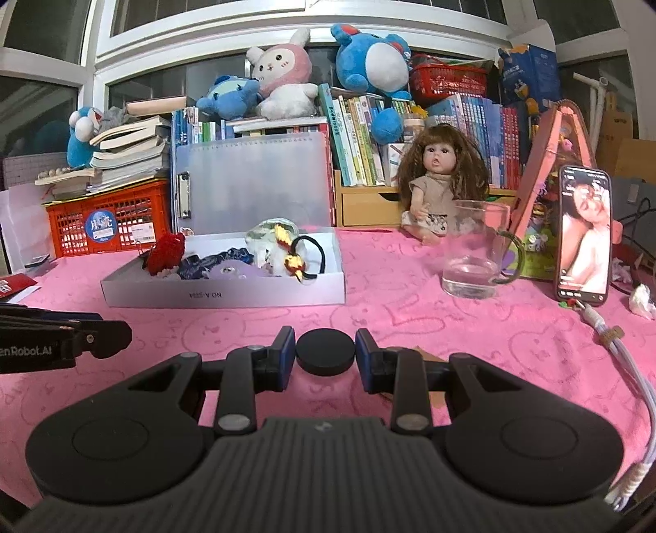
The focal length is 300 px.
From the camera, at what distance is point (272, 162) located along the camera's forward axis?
61.0 centimetres

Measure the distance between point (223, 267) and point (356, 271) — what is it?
177 millimetres

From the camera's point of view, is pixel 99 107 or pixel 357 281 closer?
pixel 357 281

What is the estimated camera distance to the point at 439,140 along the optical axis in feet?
1.762

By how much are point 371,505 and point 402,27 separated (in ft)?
3.271

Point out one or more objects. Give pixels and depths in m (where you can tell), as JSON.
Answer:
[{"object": "glass cup", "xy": [472, 254]}, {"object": "doll", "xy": [439, 193], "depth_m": 0.562}]

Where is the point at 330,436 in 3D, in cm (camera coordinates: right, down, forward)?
(0.1, 3.4, 5.2)

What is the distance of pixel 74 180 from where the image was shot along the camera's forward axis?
1.770ft

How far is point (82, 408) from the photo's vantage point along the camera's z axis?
0.048 meters

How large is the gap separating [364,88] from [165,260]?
0.565 meters

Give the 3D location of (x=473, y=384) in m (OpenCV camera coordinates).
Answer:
(0.039, 0.032, 0.068)

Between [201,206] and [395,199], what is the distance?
422 mm

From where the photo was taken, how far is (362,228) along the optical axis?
0.657 m

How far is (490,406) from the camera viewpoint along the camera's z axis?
0.185 ft

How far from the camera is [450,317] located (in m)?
0.277

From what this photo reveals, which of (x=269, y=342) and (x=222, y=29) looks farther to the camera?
(x=222, y=29)

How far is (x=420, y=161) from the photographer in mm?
576
